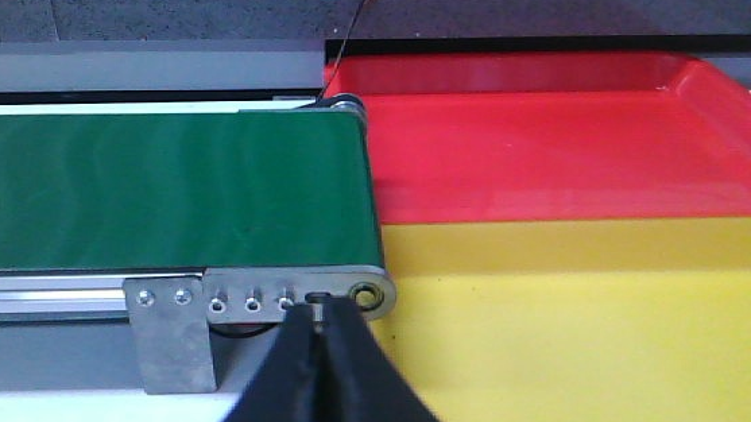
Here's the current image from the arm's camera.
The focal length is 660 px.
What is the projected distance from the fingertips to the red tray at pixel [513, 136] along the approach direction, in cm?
40.0 centimeters
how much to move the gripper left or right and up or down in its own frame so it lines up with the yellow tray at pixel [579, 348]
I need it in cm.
12.6 centimeters right and 12.7 centimeters down
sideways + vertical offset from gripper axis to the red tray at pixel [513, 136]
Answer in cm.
14.9 centimeters right and 8.6 centimeters down
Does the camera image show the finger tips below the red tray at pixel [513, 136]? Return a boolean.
true
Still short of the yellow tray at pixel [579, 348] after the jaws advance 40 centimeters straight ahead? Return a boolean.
false
